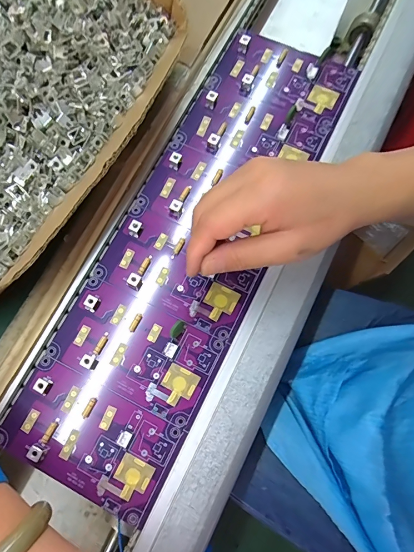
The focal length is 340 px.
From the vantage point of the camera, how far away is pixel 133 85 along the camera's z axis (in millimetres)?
332

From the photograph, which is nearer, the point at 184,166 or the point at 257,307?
the point at 257,307

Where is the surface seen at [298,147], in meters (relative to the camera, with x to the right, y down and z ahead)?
(0.091, -0.129, 0.384)

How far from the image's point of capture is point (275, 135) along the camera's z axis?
0.385m

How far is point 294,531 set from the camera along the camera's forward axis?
40.0 cm

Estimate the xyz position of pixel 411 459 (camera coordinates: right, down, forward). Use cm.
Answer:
(15.0, 13.7, 25.7)

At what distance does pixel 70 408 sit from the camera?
27.0 cm

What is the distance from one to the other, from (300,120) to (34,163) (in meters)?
0.274

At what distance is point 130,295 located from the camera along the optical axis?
0.312 metres

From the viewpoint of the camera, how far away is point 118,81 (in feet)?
1.100

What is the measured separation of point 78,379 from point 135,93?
0.882 ft

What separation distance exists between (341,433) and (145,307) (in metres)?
0.260

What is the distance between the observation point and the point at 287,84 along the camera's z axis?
413mm

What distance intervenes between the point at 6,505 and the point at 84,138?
0.295m

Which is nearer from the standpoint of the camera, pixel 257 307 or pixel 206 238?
pixel 206 238

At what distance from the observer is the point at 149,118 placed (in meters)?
0.359

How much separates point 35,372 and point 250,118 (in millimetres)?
335

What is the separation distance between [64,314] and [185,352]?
0.386ft

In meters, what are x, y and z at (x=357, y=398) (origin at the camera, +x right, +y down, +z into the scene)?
(0.163, 0.137, 0.383)

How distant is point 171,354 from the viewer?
294 mm

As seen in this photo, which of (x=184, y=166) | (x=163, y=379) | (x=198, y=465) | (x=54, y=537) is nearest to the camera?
(x=54, y=537)

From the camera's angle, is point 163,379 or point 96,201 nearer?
point 163,379

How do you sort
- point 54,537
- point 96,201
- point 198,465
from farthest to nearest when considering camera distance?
1. point 96,201
2. point 198,465
3. point 54,537
